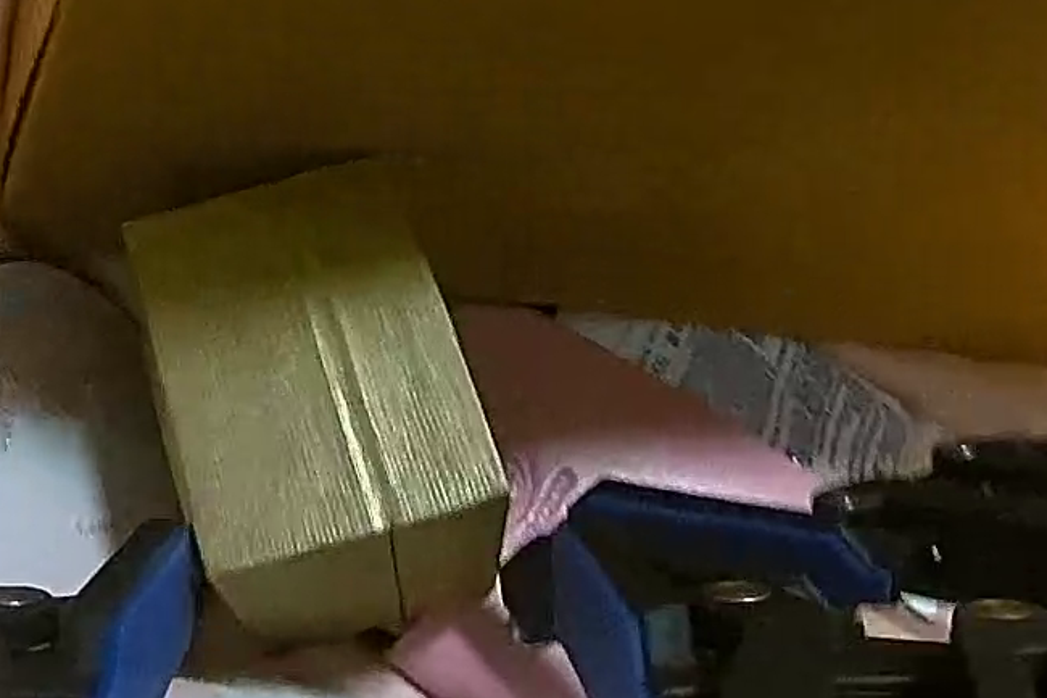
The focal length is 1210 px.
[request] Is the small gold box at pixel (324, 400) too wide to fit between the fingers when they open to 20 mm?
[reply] yes
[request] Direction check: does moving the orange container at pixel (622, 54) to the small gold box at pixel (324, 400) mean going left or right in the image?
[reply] left
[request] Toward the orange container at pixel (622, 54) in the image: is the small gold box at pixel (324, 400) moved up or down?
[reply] up
